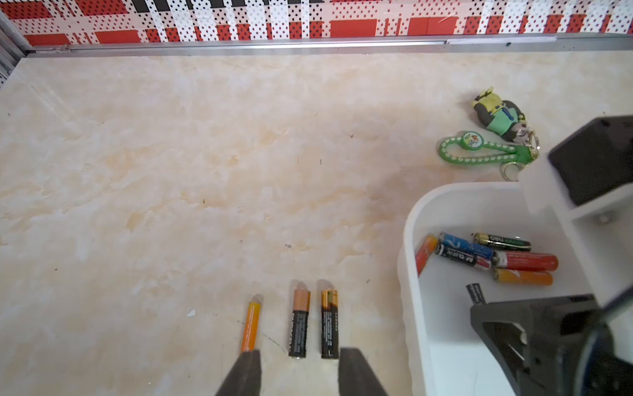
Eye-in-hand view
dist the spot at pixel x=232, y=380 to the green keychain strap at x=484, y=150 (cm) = 33.2
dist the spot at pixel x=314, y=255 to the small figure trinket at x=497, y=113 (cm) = 24.3
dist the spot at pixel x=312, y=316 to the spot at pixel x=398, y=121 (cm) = 22.8
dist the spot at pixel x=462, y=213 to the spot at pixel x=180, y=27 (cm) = 45.4
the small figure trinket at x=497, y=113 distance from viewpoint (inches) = 12.4
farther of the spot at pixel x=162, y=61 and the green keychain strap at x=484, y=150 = spot at pixel x=162, y=61
